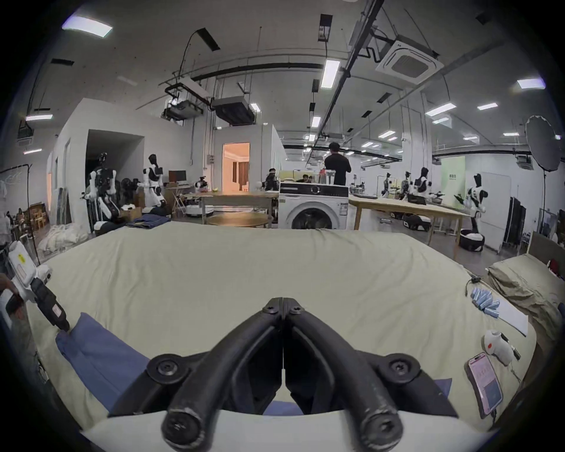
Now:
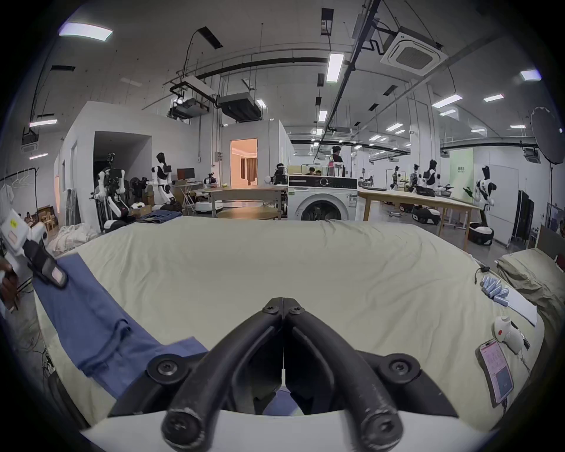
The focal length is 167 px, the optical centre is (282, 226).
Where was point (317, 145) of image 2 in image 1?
[309, 150]
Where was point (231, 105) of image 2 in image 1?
[225, 108]
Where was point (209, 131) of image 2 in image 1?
[203, 133]
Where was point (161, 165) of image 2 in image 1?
[152, 167]
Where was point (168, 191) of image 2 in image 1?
[159, 193]
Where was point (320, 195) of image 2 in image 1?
[311, 203]
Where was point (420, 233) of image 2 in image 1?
[411, 244]
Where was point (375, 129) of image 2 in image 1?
[367, 135]
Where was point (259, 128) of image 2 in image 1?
[252, 132]
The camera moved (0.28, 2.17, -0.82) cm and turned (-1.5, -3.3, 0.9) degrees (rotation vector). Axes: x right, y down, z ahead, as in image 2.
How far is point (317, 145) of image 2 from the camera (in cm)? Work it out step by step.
Match in image 1: (309, 150)
Lens distortion: too large to triangulate
Depth by eye ~ 744.5 cm
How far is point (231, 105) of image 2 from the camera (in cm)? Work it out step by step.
Match in image 1: (225, 108)
Lens distortion: too large to triangulate
Depth by eye ~ 427.4 cm
